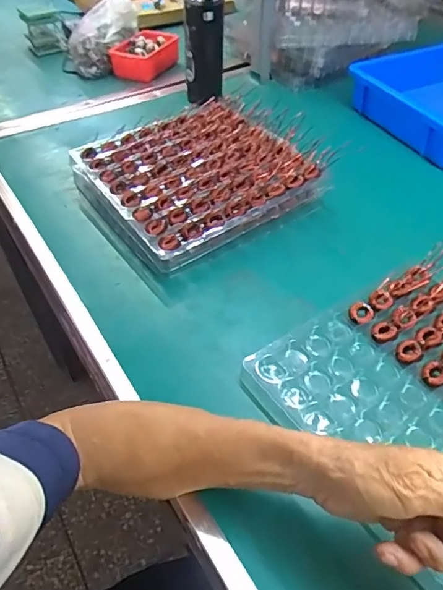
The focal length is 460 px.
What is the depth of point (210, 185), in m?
0.650
